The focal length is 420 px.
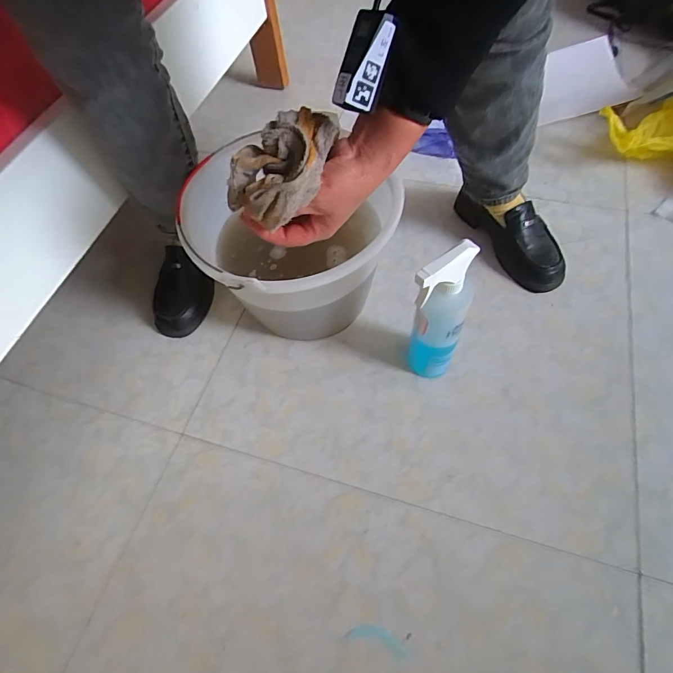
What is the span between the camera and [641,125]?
755 millimetres

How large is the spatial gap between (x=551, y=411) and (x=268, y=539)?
42.1 centimetres

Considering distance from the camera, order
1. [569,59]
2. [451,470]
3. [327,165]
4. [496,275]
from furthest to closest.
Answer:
[569,59]
[496,275]
[451,470]
[327,165]

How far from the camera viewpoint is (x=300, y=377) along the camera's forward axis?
2.068ft

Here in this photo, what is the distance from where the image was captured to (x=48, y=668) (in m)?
0.48

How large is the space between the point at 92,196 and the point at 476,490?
648 millimetres

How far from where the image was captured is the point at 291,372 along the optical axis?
0.64 m

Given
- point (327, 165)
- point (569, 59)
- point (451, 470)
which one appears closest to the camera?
point (327, 165)

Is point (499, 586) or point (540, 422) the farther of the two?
point (540, 422)

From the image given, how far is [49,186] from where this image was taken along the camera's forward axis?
52.5cm

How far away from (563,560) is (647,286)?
44.4 cm

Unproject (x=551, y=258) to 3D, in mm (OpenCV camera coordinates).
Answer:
(346, -126, 684)

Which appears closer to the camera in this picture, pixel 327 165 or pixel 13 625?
pixel 327 165

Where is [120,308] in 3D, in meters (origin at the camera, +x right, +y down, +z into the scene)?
(-0.373, -0.048, 0.732)

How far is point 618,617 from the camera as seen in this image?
1.610ft

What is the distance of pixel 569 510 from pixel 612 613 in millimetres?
114

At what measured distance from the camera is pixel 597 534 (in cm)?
52.2

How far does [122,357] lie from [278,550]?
39.5cm

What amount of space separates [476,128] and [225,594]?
2.115 feet

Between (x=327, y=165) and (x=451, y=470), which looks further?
(x=451, y=470)

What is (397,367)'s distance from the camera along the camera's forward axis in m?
0.64

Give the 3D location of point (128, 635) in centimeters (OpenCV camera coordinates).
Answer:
(-23.8, 34.2, 48.7)

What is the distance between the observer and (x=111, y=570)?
1.718ft
